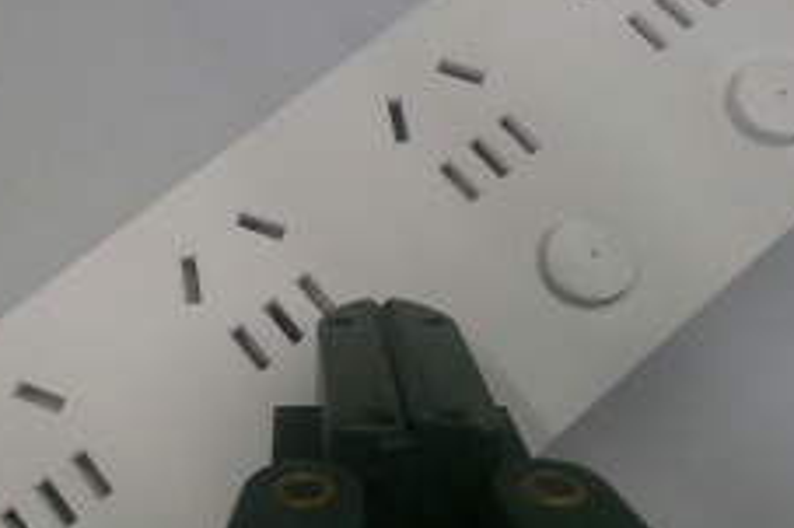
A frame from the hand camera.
In camera coordinates, the round button near (589, 253) has a depth of 0.11 meters.
